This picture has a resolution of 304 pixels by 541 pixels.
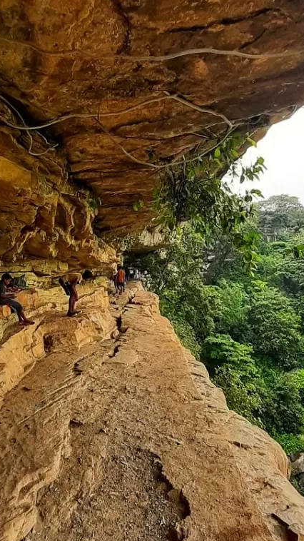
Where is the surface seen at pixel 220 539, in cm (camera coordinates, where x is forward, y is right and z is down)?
(281, 48, 205)

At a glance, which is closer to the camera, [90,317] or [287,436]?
[90,317]

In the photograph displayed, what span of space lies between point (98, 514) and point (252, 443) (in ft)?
6.48

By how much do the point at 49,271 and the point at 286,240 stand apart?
23.8m

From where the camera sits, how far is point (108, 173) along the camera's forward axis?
5381 mm

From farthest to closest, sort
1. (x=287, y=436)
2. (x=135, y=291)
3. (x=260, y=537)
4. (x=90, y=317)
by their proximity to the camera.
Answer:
(x=287, y=436) → (x=135, y=291) → (x=90, y=317) → (x=260, y=537)

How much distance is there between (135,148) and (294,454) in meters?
15.5

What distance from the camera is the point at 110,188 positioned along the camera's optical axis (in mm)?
6246

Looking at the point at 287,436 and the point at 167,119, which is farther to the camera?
the point at 287,436

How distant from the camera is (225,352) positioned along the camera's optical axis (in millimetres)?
17935

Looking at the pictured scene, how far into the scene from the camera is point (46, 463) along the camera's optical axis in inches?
132

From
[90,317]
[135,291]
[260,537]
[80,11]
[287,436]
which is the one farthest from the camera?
[287,436]

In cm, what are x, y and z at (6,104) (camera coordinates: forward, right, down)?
(313, -143, -161)

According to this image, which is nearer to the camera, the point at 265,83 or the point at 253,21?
the point at 253,21

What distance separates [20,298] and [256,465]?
180 inches

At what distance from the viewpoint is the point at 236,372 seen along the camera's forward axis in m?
17.1

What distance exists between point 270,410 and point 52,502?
1566cm

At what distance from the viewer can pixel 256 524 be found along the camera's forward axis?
2966mm

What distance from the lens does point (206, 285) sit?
73.5 feet

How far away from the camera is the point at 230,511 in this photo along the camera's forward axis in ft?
10.1

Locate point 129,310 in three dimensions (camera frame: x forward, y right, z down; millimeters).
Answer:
(10347, -790, 1151)

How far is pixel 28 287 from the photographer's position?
22.4 feet

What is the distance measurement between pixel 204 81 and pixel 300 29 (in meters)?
0.77
